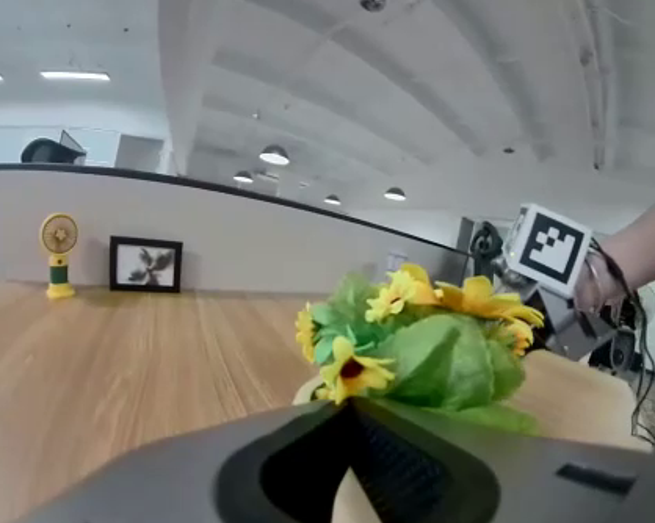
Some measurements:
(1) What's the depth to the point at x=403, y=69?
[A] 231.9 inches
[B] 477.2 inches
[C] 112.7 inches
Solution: C
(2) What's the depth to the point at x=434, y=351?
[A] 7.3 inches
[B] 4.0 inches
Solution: B
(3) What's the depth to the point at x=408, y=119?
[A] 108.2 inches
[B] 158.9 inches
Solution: B
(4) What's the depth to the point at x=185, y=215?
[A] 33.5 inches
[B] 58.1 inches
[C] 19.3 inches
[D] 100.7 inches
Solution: C
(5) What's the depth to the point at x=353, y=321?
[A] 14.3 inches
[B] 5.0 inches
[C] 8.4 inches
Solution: B
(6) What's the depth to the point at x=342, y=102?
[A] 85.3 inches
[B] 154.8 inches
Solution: B
